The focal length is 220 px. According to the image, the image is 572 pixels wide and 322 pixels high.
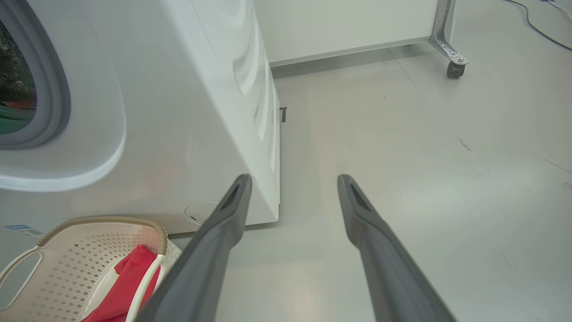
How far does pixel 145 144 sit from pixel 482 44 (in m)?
1.096

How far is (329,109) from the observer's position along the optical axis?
0.672 m

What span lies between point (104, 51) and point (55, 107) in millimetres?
119

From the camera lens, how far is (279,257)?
1.331ft

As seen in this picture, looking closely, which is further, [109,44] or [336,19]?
[336,19]

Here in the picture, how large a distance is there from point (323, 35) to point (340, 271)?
69.7cm

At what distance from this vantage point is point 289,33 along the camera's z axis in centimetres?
72.0

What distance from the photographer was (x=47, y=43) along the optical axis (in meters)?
0.182

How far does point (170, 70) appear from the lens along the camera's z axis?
0.623 ft

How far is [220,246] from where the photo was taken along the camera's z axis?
2.69 inches

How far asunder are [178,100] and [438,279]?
0.443 m

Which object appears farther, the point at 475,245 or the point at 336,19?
the point at 336,19

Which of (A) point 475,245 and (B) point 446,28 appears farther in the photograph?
(B) point 446,28

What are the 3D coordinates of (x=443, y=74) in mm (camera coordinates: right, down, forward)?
(509, -274, 689)

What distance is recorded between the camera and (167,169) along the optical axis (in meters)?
0.292

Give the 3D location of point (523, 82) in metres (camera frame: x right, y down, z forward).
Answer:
(0.689, -0.224, 0.598)

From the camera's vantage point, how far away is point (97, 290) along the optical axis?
0.419 meters

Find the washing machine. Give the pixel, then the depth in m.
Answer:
[188,134], 0.246 m
